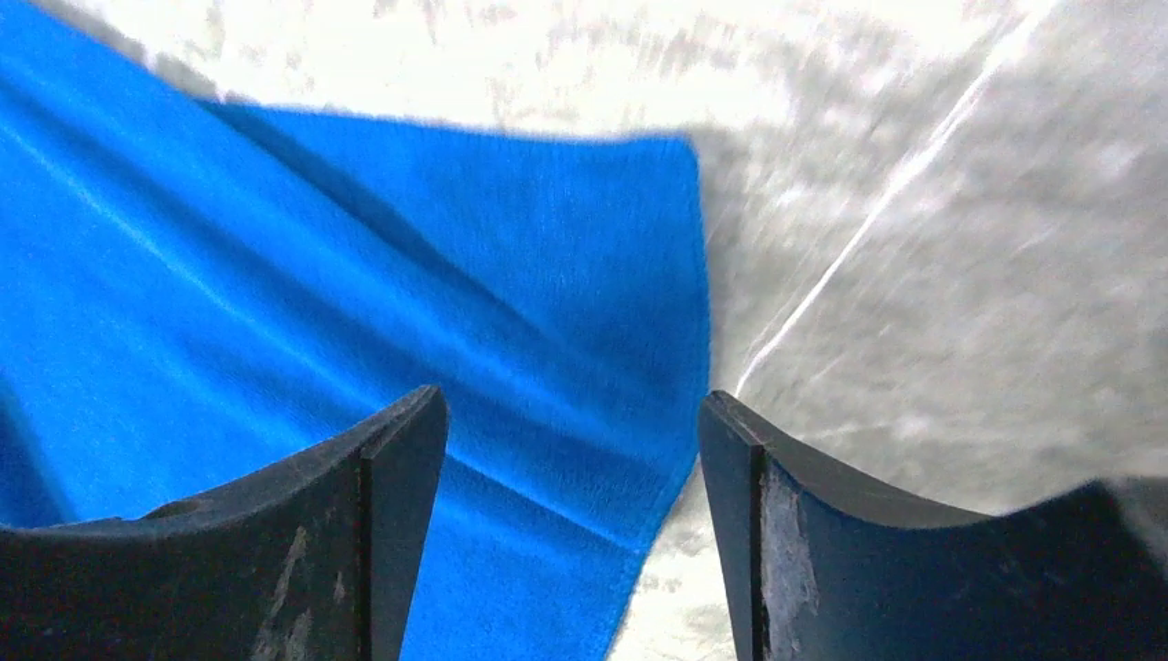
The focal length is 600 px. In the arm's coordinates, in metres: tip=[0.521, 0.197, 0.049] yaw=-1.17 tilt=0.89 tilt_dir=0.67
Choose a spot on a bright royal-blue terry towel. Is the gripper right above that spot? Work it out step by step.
Bright royal-blue terry towel: at (273, 265)
Where the gripper would land: (610, 386)
Offset right in the image ~ -0.124 m
Offset up in the image ~ 0.040 m
Image right, in the arm's axes = (cos(yaw), sin(yaw)) = (cos(-1.17), sin(-1.17)) = (0.390, -0.921)
Image up, in the arm's axes = (-sin(yaw), cos(yaw)) = (0.921, 0.390)
Move = offset right * image right + offset up * image up = -0.124 * (0.390, -0.921) + 0.040 * (0.921, 0.390) = (-0.012, 0.130) m
New position = tip + move = (0.521, 0.197) + (-0.012, 0.130) = (0.509, 0.327) m
Length of the move = sqrt((-0.012)**2 + 0.130**2) = 0.131 m
Lined up (within 0.02 m)? 0.131 >= 0.02, so no
